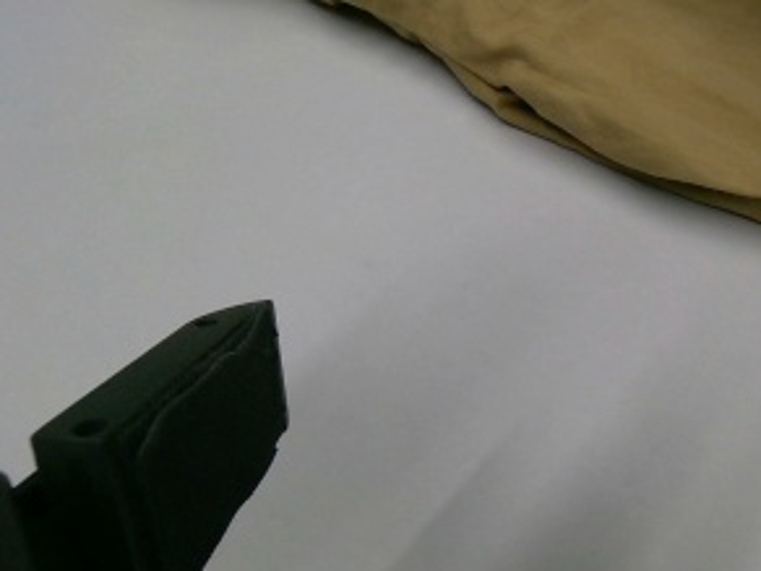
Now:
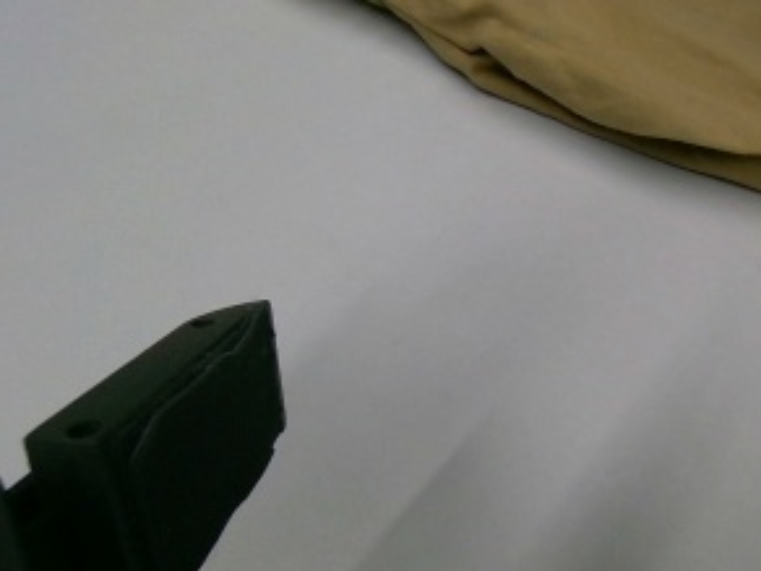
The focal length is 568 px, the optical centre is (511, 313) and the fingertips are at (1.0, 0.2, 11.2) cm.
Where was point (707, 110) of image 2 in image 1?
[719, 152]
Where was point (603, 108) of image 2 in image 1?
[622, 149]
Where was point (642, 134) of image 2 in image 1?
[658, 175]
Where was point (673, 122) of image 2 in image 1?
[687, 165]
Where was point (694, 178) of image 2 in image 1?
[706, 211]
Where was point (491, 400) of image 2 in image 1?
[496, 406]
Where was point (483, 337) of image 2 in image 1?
[496, 351]
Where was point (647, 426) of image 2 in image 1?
[653, 437]
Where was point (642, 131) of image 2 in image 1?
[658, 173]
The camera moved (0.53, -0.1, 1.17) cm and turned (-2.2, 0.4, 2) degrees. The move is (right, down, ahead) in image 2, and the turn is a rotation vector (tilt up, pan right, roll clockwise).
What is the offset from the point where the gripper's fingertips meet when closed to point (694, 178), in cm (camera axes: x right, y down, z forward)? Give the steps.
Match in image 1: (706, 211)
Lens distortion: small
With the camera's turn undone = (706, 211) rotated by (2.2, -0.4, -2) degrees = (699, 182)
Parallax in x = 699 - 694 = 5 px, too small to triangulate
Depth by eye ≈ 19.1 cm
Right of the camera = (x - centre x) · depth / focal length = (694 - 511) · 19.1 / 568 = 6.2 cm
Down from the camera = (y - centre y) · depth / focal length = (178 - 313) · 19.1 / 568 = -4.5 cm
From the fingertips = (right, down, depth) - fingertips = (6.2, -4.5, 19.1) - (1.0, 0.2, 11.2) = (5.2, -4.7, 7.9) cm
If I closed now, would that point be between the fingertips? no
